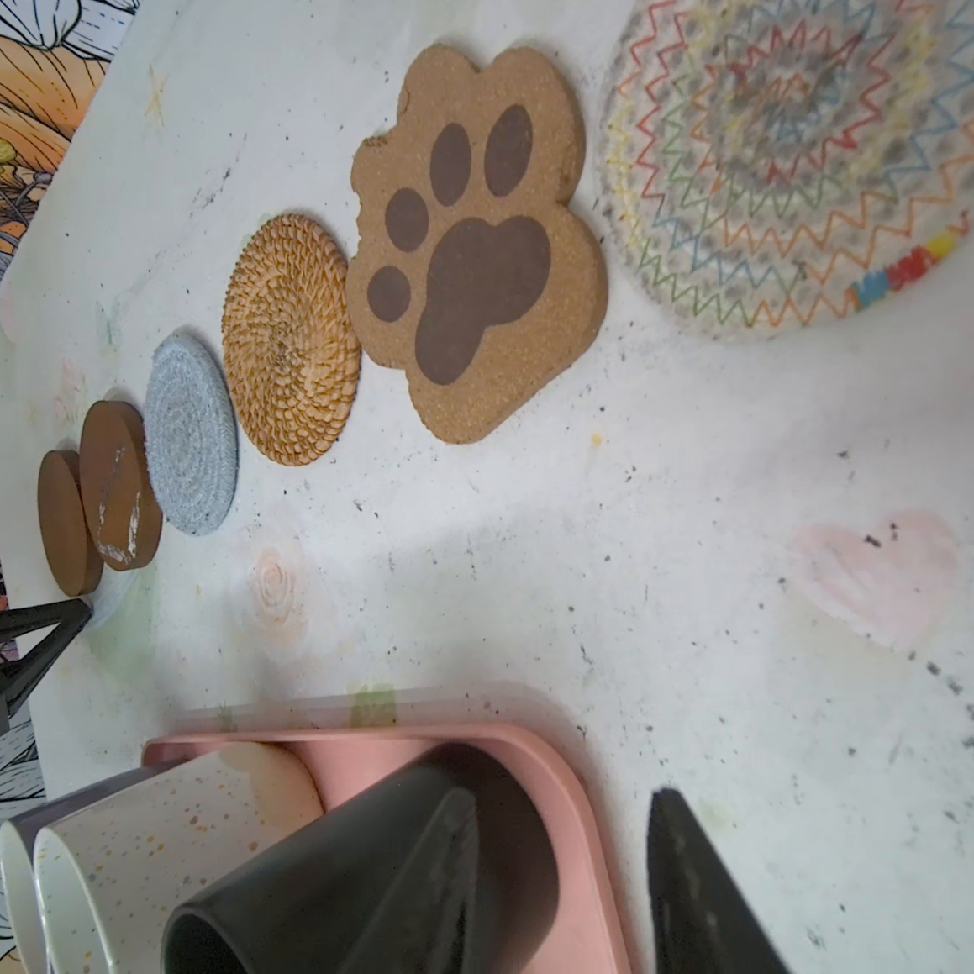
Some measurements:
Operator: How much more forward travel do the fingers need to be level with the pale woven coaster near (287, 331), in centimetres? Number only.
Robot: 20.9
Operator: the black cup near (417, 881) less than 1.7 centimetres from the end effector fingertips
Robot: No
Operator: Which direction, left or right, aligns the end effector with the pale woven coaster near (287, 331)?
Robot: left
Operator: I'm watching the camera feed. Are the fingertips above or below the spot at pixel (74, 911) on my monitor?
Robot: Above
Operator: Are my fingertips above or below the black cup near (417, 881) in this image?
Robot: Above
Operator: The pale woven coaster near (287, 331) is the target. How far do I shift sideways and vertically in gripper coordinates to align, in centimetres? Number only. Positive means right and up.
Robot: [-12.4, 3.4]
